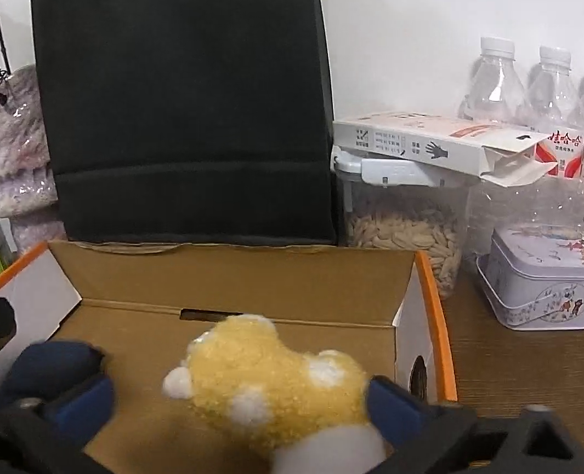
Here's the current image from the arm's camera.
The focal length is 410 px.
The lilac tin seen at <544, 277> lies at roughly 27.1 cm from the camera.
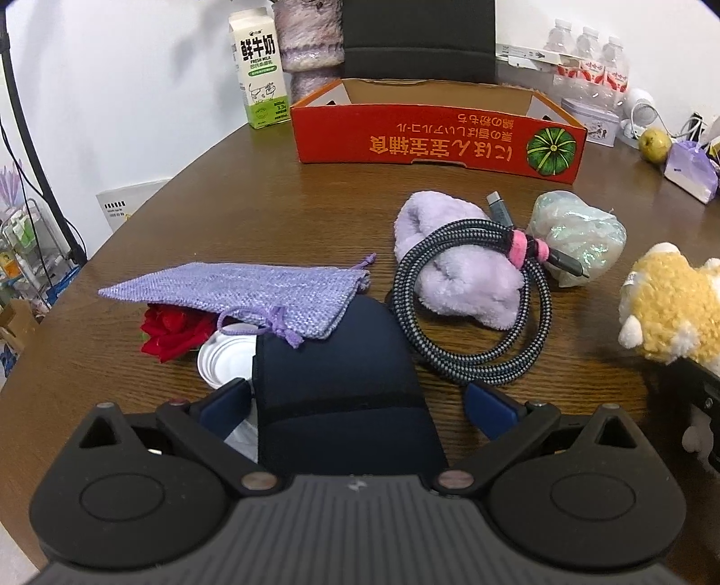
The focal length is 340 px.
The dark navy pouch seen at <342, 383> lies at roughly 12.7 cm from the camera.
